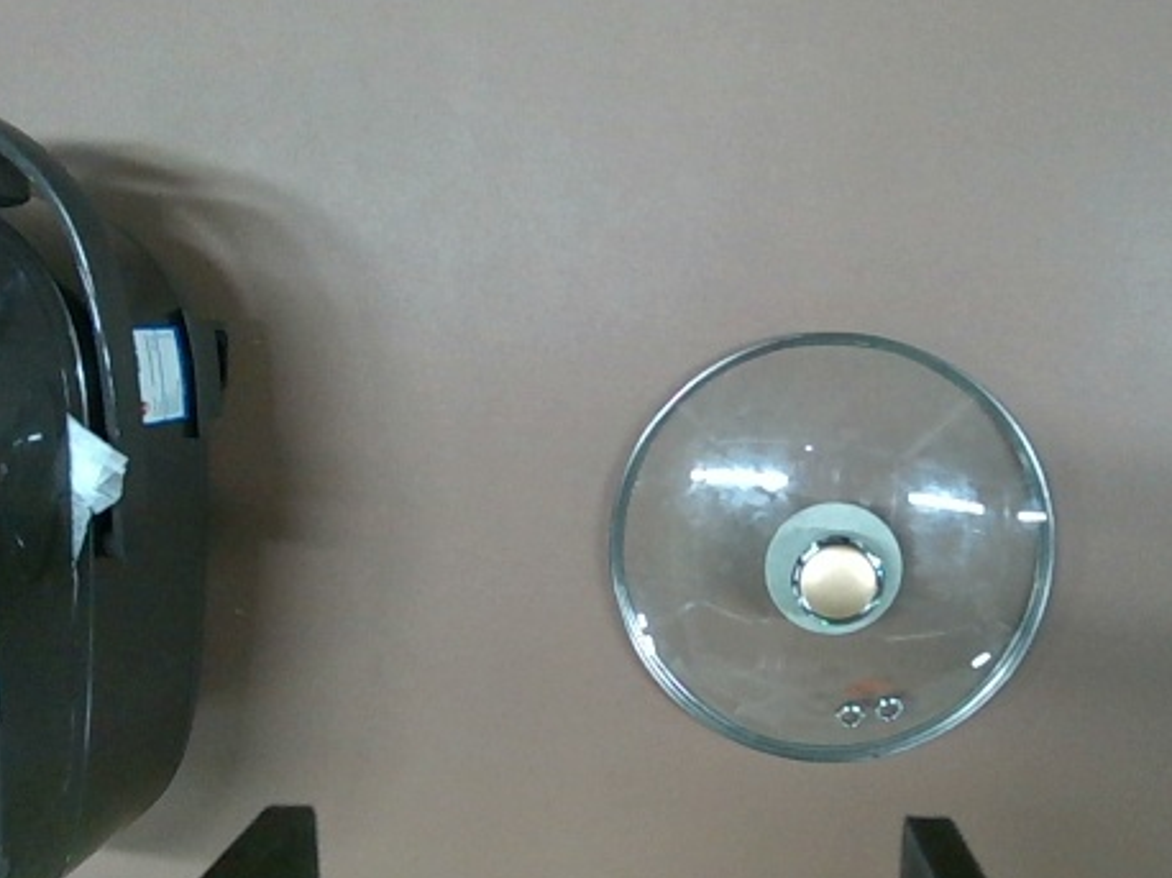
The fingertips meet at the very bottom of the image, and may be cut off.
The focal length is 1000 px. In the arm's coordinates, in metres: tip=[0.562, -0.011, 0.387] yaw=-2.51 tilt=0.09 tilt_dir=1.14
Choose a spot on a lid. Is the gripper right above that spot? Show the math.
Lid: at (832, 533)
Spot straight below the gripper: (709, 514)
Error right in the picture ≈ 0.063 m
Error up in the picture ≈ -0.003 m
Picture right, in the arm's axes = (cos(yaw), sin(yaw)) = (cos(-2.51), sin(-2.51)) = (-0.807, -0.590)
Picture up, in the arm's axes = (-sin(yaw), cos(yaw)) = (0.590, -0.807)
Move = error right * picture right + error up * picture up = 0.063 * (-0.807, -0.590) + (-0.003) * (0.590, -0.807) = (-0.053, -0.035) m
Target = tip + move = (0.562, -0.011) + (-0.053, -0.035) = (0.509, -0.046) m
Length of the move = sqrt((-0.053)^2 + (-0.035)^2) = 0.064 m
Lined up (within 0.02 m)? 0.064 >= 0.02, so no
